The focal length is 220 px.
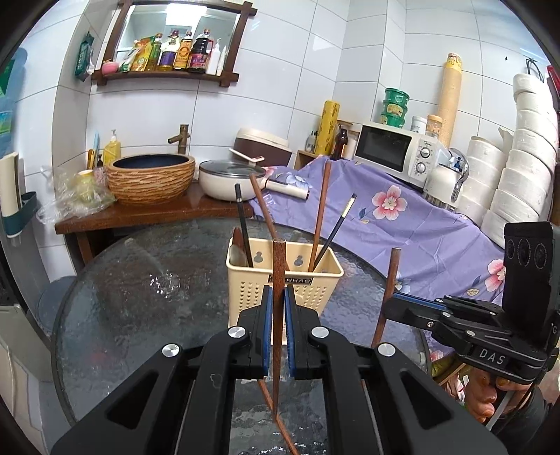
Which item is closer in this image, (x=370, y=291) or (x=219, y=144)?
(x=370, y=291)

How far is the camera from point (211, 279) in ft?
1.419

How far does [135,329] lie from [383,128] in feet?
3.976

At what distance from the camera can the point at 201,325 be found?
32.3 centimetres

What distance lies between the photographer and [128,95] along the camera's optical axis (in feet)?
2.235

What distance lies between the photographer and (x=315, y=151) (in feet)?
4.105

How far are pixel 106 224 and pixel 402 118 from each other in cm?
142.0

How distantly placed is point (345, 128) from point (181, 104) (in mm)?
923

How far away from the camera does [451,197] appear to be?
0.612 metres

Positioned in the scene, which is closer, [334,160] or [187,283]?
[187,283]

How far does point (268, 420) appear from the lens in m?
0.200

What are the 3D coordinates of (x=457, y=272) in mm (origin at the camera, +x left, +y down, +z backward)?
(-620, 130, -549)

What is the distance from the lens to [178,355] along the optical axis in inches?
2.50

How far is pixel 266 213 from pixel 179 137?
2.804 feet

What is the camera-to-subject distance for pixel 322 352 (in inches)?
2.82

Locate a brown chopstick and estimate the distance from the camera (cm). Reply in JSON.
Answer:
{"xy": [278, 276], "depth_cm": 11.6}

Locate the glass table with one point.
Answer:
(139, 298)

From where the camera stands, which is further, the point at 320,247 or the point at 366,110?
the point at 366,110

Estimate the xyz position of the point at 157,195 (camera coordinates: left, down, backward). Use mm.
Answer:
(429, -142, -658)
